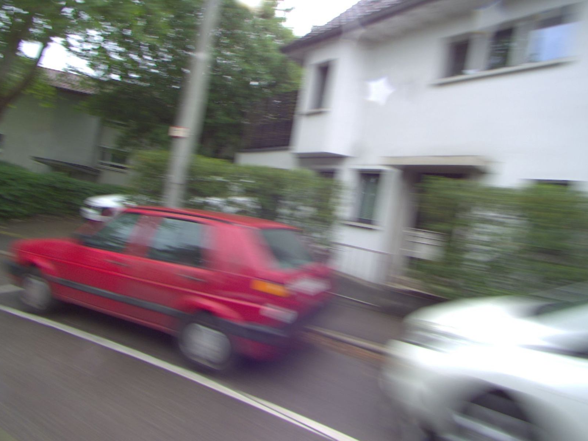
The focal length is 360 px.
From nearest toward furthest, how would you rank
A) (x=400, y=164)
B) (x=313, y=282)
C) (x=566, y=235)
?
(x=313, y=282), (x=566, y=235), (x=400, y=164)

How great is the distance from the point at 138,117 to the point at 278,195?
484 inches

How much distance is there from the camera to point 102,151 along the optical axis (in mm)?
24468

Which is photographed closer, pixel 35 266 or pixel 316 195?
pixel 35 266

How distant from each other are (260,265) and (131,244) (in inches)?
59.9

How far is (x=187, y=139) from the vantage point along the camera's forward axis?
24.2 feet

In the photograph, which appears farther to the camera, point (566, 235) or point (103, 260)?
point (566, 235)

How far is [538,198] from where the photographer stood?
4.63m

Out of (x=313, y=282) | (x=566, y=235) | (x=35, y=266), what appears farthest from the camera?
(x=566, y=235)

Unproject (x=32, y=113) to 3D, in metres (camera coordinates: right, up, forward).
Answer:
(-15.73, 6.24, 23.10)

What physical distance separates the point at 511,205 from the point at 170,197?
599 centimetres

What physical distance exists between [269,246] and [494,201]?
3.44m

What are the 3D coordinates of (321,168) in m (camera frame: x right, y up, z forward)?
(0.81, 1.48, 10.64)

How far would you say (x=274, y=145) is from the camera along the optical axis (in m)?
13.2

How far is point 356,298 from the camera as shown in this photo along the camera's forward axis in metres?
6.77

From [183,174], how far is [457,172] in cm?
557

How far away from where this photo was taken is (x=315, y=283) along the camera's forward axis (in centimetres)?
383

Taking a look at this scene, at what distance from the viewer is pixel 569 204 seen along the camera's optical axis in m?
4.53

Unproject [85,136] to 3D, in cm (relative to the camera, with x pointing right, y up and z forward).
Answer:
(-1283, 497, 2334)

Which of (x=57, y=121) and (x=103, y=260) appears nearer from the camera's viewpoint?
(x=103, y=260)

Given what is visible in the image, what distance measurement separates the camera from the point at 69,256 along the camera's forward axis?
411 cm

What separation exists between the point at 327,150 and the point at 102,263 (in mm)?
7010

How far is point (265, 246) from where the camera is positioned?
133 inches
